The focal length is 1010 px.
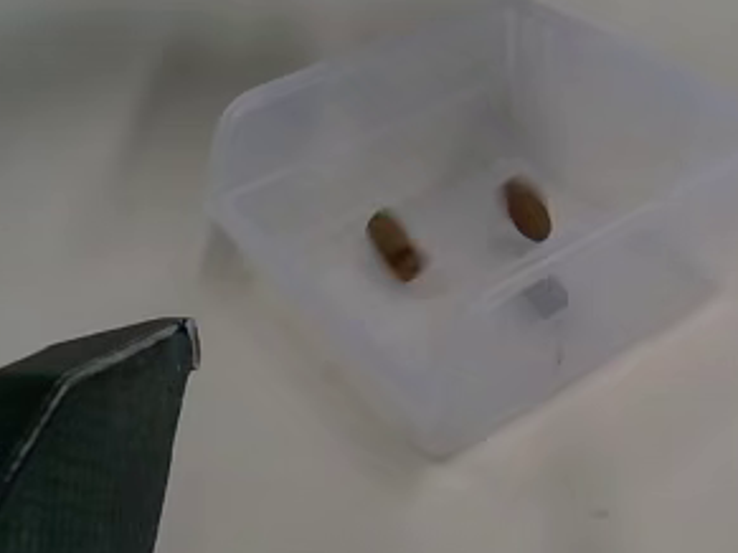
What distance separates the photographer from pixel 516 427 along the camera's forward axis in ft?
0.806

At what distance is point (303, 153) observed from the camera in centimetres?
28.8

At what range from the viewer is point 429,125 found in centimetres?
31.4

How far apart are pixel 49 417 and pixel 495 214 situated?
0.826 ft

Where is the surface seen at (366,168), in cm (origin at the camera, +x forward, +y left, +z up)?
(30.6, 0.0, 3.2)

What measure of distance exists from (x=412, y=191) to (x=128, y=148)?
4.45 inches

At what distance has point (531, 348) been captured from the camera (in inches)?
9.20

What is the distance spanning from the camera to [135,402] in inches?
3.46

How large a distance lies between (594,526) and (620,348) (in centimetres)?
5.6

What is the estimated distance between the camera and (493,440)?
9.59 inches

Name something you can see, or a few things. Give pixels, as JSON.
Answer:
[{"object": "clear box", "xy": [640, 260]}]

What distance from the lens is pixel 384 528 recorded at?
0.226 m

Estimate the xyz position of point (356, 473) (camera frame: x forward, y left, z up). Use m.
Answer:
(0.241, 0.002, -0.047)

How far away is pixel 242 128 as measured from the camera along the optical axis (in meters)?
0.271
